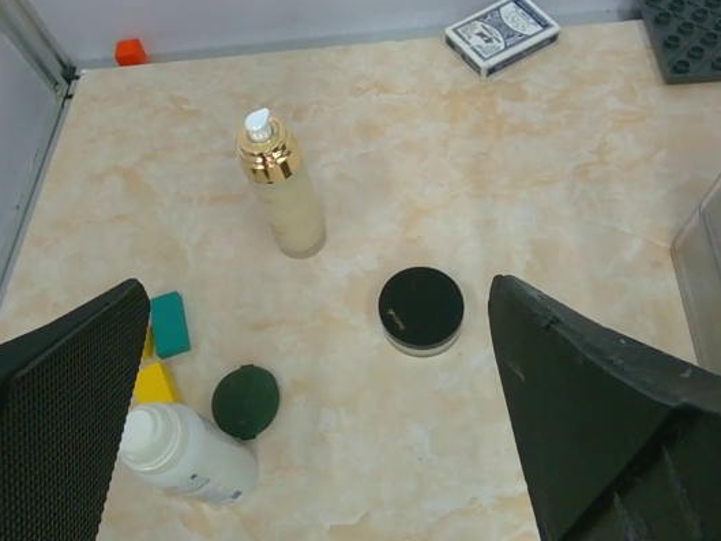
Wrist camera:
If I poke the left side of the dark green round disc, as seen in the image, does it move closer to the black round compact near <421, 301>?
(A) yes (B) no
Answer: (A)
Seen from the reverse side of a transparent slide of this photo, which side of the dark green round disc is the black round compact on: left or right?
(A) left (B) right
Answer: (A)
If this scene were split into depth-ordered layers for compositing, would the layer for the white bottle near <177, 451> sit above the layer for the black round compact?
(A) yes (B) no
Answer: (A)
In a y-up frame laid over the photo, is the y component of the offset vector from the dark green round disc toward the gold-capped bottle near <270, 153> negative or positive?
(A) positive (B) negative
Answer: (A)
